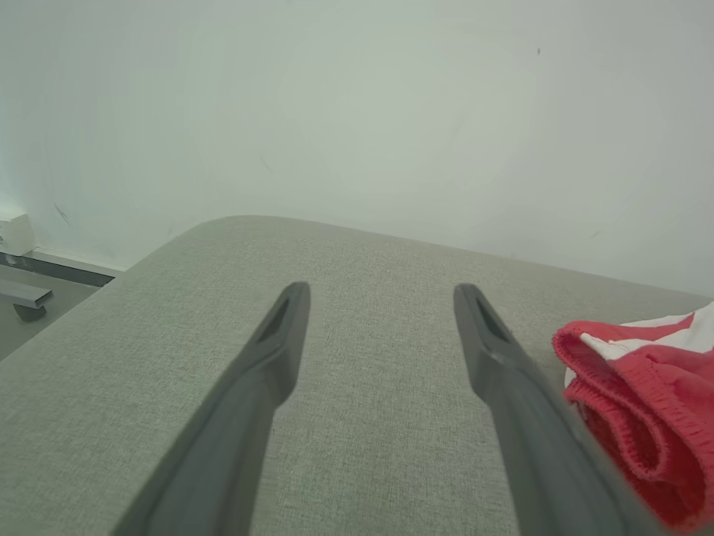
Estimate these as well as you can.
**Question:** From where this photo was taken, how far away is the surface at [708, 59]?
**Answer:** 0.456 m, roughly.

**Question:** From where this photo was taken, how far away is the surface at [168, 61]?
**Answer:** 0.594 m, roughly.

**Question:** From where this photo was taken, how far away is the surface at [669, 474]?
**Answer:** 0.156 m, roughly.

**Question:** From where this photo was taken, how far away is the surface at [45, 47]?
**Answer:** 0.621 m, roughly.

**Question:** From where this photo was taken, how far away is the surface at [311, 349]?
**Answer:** 0.266 m, roughly.

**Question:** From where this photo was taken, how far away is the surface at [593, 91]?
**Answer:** 0.500 m, roughly.

